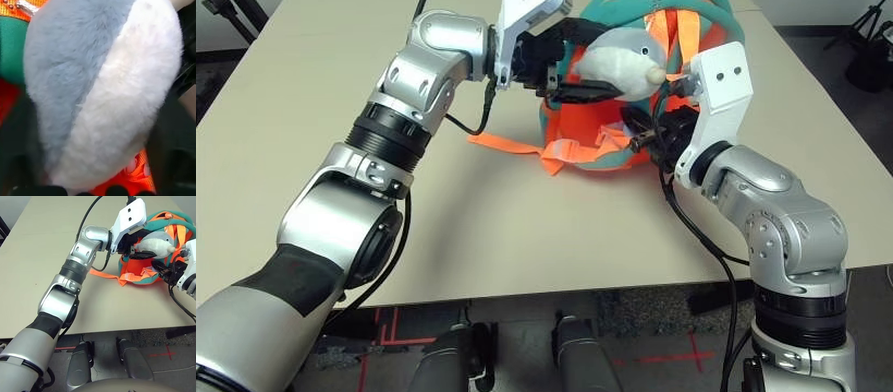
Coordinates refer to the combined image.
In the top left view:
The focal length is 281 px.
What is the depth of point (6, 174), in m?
0.072
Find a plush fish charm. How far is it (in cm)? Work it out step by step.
Location: (106, 73)
Edge pixels: (24, 58), (167, 93)
Span in pixels = sqrt((167 - 24)^2 + (93 - 58)^2) = 147 px
Real span: about 5.1 cm
Depth = focal length * real span / span in pixels = 281 * 5.1 / 147 = 9.7 cm
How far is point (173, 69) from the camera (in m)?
0.097
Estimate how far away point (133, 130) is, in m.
0.094
